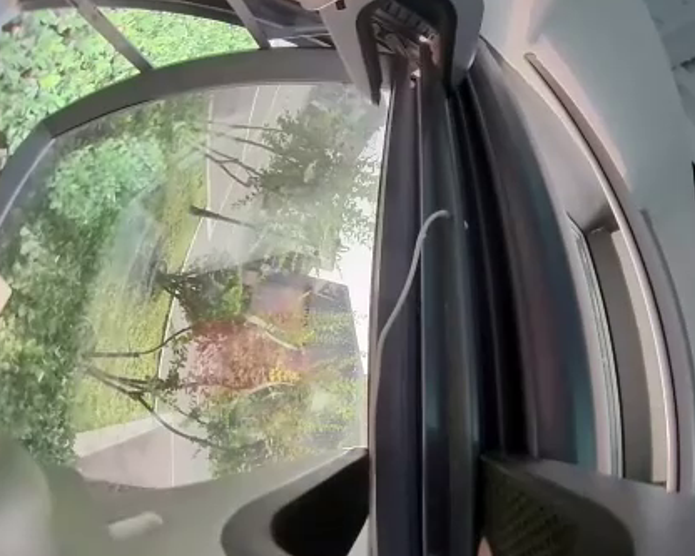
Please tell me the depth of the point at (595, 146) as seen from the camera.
162 mm.
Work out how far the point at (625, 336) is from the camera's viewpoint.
384 mm.
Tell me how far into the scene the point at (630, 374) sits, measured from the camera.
340 mm.
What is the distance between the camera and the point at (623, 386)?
344 mm.
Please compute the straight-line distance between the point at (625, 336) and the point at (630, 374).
102 mm.
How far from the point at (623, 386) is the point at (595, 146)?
606 mm.
